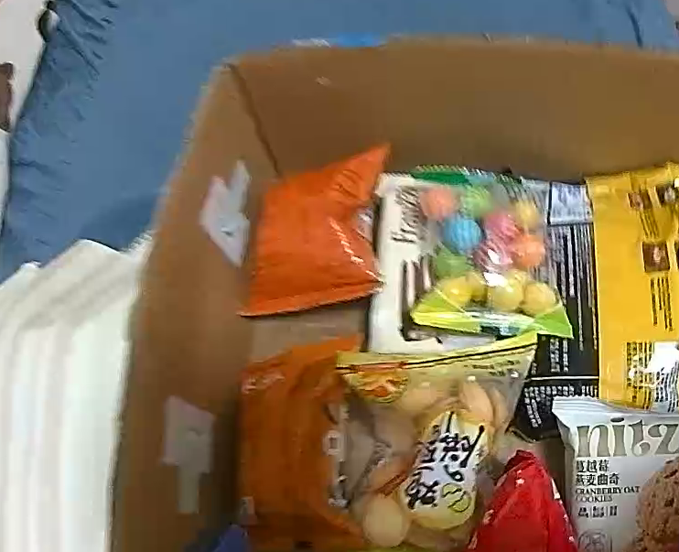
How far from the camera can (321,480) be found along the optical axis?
240 mm

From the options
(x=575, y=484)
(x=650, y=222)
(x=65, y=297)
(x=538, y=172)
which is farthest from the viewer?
(x=65, y=297)

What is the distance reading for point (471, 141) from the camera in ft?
0.986

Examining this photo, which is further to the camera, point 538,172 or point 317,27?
point 317,27

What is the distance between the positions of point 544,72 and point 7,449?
37.0 centimetres

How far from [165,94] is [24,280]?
54.4cm

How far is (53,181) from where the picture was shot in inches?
33.80

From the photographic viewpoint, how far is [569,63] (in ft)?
0.796

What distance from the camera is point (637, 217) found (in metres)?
0.263

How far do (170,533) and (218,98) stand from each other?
20.1 cm

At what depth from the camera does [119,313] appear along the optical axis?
1.064 feet

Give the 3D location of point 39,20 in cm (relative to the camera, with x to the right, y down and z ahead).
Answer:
(-64.2, -54.0, 96.2)

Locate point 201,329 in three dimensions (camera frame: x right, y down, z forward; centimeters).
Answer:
(-6.6, 2.3, 26.3)

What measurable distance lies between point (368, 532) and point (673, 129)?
0.261m

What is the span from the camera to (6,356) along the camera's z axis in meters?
0.323

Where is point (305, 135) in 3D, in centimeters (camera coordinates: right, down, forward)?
(-2.1, -8.0, 31.5)

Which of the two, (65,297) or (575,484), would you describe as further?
(65,297)

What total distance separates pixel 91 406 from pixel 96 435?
0.017 m

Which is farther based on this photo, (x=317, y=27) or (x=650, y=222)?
(x=317, y=27)

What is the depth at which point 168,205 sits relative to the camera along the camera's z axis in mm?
240

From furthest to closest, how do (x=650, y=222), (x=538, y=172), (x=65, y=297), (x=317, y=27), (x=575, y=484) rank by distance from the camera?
(x=317, y=27) > (x=65, y=297) > (x=538, y=172) > (x=650, y=222) > (x=575, y=484)

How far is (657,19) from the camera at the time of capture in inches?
33.22

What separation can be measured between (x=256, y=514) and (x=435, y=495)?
8.3 centimetres
